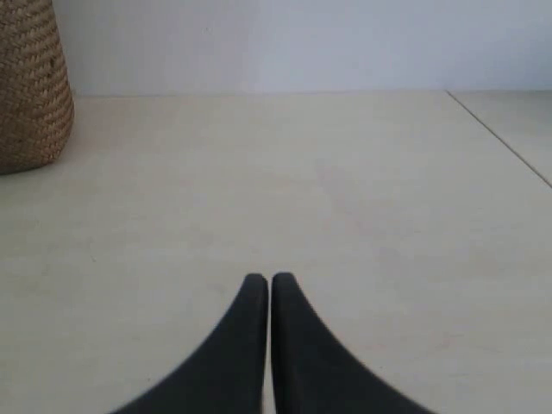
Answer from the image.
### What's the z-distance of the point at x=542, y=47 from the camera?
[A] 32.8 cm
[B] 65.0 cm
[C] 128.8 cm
B

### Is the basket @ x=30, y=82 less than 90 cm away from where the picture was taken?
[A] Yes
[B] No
A

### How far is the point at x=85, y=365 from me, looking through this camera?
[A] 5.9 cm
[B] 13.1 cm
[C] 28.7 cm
C

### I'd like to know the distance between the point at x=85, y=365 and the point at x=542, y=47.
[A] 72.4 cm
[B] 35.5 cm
A

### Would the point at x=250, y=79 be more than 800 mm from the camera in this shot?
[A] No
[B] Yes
A

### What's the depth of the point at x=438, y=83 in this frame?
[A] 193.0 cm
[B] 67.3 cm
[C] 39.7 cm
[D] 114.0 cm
B

